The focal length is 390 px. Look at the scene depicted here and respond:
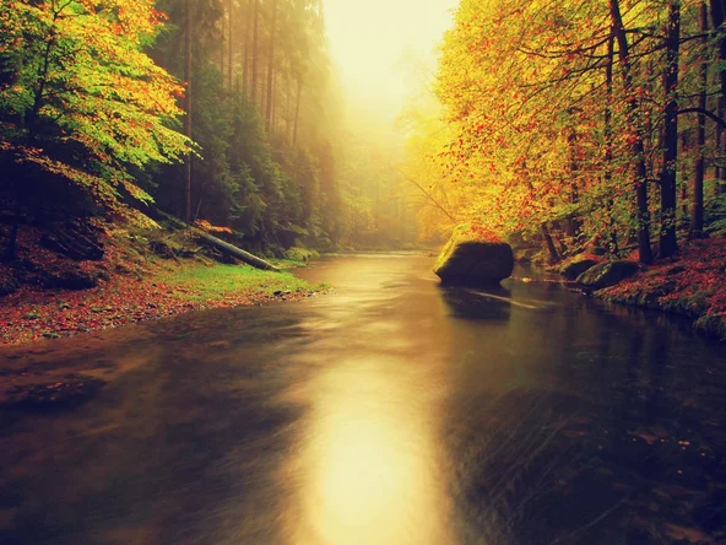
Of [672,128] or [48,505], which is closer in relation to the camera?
[48,505]

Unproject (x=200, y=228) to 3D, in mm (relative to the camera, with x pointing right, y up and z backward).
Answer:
(-7698, 2066, -18509)

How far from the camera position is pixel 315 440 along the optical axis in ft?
13.5

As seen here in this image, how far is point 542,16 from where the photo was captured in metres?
9.68

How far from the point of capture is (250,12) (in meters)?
29.7

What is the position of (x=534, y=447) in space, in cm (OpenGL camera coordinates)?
(169, -173, -387)

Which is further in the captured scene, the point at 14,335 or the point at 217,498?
the point at 14,335

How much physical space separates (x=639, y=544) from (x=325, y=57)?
50.7 m

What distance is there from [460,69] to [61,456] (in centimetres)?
1326

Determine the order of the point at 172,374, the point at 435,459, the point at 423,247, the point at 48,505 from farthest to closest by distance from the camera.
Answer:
1. the point at 423,247
2. the point at 172,374
3. the point at 435,459
4. the point at 48,505

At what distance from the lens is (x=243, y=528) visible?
2797 millimetres

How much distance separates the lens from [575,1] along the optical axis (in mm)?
9922

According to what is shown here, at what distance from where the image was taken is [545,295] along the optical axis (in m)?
14.2

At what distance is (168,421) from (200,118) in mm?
19137

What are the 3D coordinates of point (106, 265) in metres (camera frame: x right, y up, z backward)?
(-7.16, 0.19, -10.90)

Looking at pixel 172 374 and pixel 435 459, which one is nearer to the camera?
pixel 435 459

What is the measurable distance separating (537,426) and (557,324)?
6.06m

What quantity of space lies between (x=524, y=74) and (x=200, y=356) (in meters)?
10.3

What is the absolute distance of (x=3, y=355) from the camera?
586cm

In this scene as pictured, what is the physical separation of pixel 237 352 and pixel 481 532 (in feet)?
16.4

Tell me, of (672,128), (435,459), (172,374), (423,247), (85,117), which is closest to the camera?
(435,459)

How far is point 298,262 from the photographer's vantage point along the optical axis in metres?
24.5

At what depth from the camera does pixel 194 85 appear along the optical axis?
2000 cm
